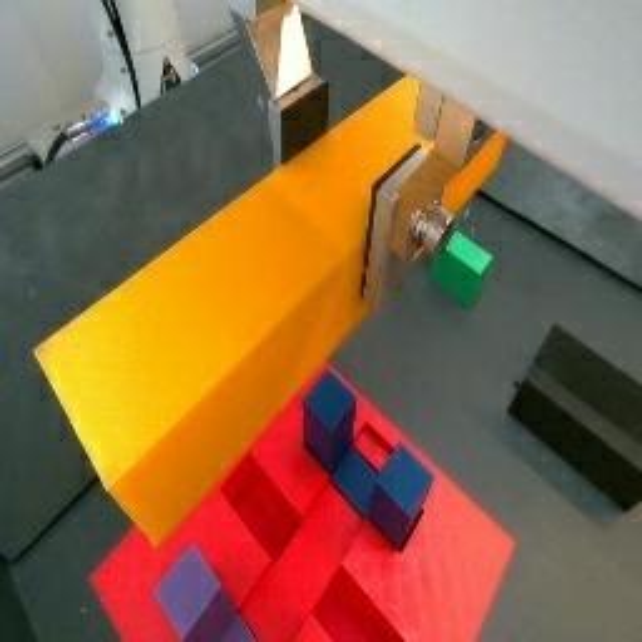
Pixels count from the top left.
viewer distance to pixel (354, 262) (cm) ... 13.6
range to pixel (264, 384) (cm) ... 12.4
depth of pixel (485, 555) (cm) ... 29.6
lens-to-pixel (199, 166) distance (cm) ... 43.7
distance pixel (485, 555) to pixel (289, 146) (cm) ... 27.2
